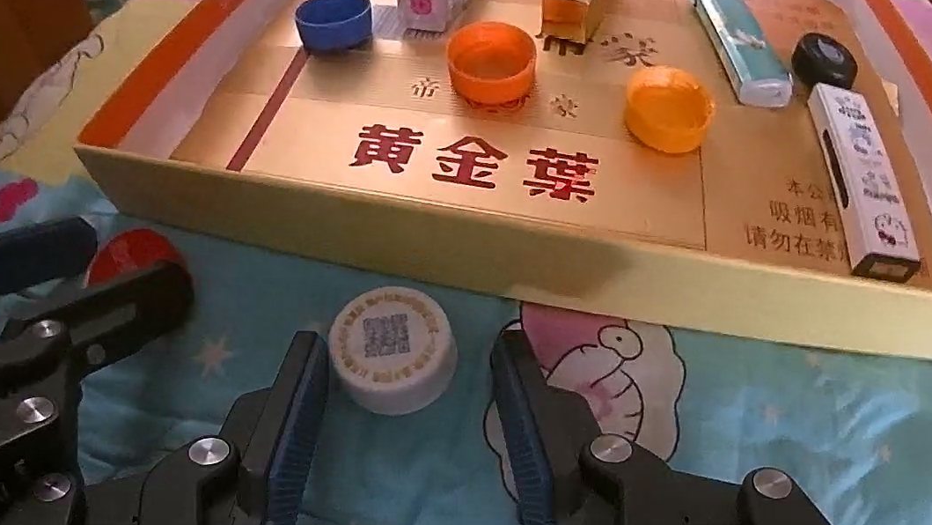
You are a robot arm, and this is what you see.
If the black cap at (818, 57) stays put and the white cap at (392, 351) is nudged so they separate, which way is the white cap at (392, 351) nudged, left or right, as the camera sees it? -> left
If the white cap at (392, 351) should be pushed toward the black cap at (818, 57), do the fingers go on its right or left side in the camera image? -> left
